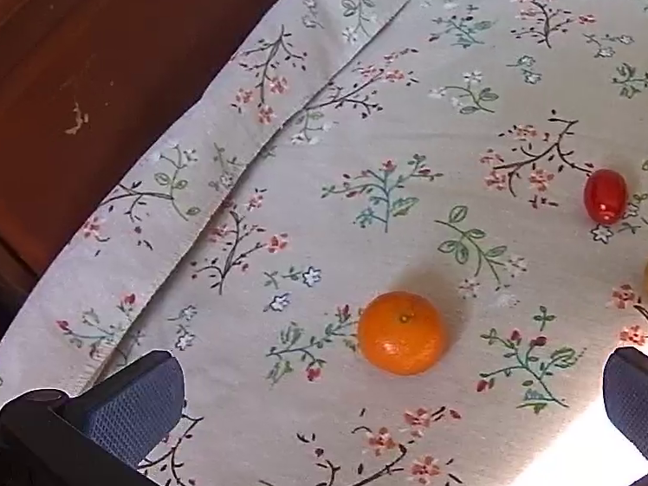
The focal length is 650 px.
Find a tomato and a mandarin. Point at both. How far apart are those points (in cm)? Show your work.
Tomato: pixel (608, 197), depth ≈ 26.7 cm
Mandarin: pixel (401, 334), depth ≈ 23.7 cm
Difference in the image plane ≈ 10.2 cm
Depth difference = 26.7 − 23.7 = 3.0 cm
Straight-line distance = √(difference in the image plane² + depth difference²) = √(10.2² + 3.0²) = 10.6 cm
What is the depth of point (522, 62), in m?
0.354
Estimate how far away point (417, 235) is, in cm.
29.1
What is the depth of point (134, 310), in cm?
28.3
